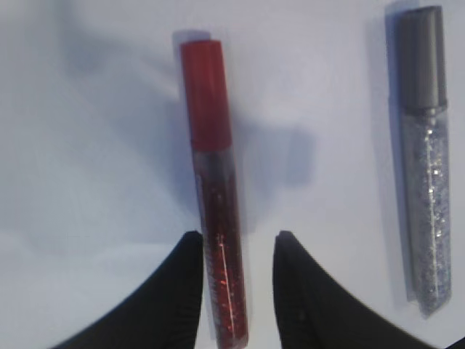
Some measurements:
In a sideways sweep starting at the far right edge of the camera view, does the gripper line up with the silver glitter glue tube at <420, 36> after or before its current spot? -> before
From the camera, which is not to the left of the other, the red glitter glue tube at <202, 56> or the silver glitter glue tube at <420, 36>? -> the silver glitter glue tube
